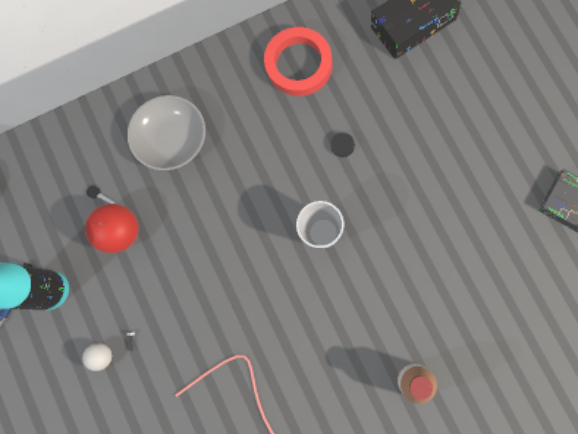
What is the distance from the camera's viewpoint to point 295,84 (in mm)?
939

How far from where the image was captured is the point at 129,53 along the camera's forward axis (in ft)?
4.160

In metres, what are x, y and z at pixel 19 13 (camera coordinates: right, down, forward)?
(-0.447, -0.341, 1.036)

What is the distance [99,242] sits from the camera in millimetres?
890

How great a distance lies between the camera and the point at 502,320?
33.77 inches

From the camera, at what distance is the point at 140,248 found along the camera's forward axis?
945 mm

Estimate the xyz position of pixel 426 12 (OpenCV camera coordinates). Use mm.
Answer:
(218, -325, 903)

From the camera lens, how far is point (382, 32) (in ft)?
3.053

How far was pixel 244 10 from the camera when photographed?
129.6 cm

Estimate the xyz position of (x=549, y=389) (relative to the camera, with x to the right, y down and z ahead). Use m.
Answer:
(0.389, 0.258, 0.832)

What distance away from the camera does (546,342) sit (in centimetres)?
84.4

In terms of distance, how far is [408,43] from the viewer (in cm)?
92.1
